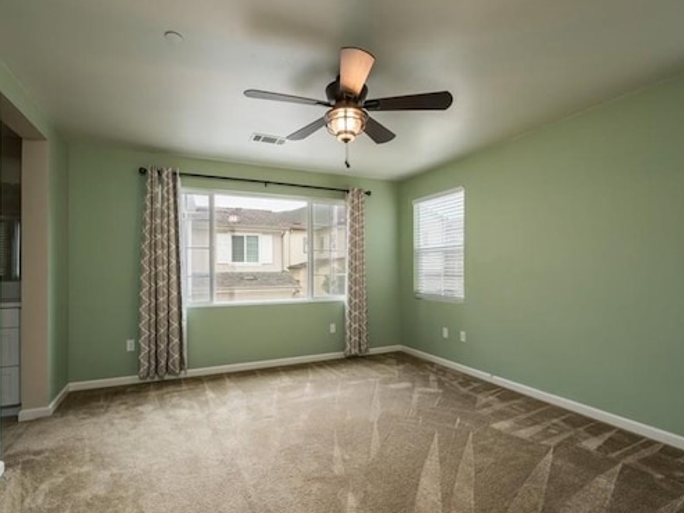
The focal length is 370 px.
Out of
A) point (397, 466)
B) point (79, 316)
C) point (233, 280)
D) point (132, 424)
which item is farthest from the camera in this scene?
point (233, 280)

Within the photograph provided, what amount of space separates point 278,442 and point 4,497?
5.09 feet

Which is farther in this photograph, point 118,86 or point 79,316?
point 79,316

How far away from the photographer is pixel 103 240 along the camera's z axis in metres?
3.83

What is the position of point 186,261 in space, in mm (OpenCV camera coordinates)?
(-1818, 64, 4209)

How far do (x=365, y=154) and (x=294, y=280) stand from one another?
72.2 inches

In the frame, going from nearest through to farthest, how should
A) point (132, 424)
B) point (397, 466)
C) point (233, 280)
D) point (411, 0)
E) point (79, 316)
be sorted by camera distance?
1. point (411, 0)
2. point (397, 466)
3. point (132, 424)
4. point (79, 316)
5. point (233, 280)

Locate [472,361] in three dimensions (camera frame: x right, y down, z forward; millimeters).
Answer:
(1492, 1218, 4278)

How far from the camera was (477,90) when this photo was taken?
2836mm

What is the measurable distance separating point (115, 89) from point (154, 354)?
2613 mm

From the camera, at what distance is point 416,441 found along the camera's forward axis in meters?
2.63

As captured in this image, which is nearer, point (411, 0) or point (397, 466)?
point (411, 0)

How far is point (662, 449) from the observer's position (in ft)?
8.39

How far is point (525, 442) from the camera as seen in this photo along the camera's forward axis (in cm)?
262

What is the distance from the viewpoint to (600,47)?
233cm

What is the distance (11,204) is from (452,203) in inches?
183

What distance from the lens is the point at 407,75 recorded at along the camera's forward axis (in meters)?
2.57

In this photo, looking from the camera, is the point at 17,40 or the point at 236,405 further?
the point at 236,405

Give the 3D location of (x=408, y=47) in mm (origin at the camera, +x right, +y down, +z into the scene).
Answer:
(387, -1230, 2264)

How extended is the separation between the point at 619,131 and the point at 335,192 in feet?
10.1

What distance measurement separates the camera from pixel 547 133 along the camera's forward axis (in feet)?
11.6

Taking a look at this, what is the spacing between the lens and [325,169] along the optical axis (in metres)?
4.88

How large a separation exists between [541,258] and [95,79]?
12.9 feet
